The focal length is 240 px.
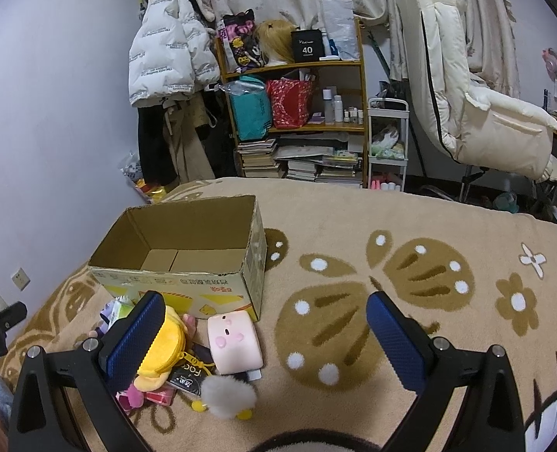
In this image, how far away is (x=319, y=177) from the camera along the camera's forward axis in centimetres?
125.8

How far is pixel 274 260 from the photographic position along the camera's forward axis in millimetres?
398

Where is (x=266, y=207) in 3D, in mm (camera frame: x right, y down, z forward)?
(-27, -41, 539)

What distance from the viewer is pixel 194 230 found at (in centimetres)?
39.3

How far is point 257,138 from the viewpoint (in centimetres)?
117.3

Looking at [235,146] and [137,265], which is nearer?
[137,265]

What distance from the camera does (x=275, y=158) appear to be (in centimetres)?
124.1

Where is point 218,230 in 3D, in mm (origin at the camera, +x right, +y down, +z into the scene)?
(-101, 7, 390)

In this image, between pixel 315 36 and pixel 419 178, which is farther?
pixel 419 178

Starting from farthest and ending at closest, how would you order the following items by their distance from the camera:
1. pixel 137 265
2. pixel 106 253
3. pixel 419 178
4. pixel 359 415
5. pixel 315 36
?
pixel 419 178 > pixel 315 36 > pixel 137 265 > pixel 106 253 > pixel 359 415

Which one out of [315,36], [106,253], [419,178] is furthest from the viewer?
[419,178]

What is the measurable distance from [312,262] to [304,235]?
0.239 ft

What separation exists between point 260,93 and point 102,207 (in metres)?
1.05

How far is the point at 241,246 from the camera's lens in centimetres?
41.3

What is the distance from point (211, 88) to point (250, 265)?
1059 millimetres

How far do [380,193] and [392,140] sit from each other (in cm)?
65.4

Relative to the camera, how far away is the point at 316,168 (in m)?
1.24

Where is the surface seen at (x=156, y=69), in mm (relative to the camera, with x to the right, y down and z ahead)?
(-501, -656, 740)

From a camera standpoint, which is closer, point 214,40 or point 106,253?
point 106,253

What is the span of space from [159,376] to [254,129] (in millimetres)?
1136

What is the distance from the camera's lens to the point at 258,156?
4.045 ft

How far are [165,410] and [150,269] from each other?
263mm

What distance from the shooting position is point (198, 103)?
43.80 inches
